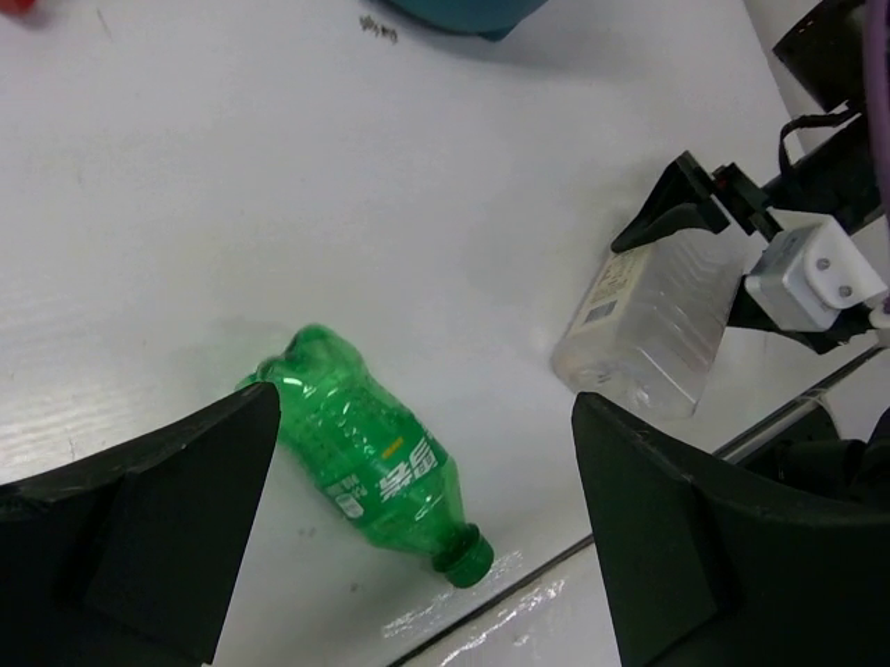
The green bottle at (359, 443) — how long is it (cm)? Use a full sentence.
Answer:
The actual length of the green bottle at (359, 443) is close to 15.4 centimeters.
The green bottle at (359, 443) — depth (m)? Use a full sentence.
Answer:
The estimated depth of the green bottle at (359, 443) from the camera is 0.253 meters.
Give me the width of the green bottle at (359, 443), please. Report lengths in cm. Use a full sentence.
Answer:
The green bottle at (359, 443) is roughly 5.5 centimeters across.
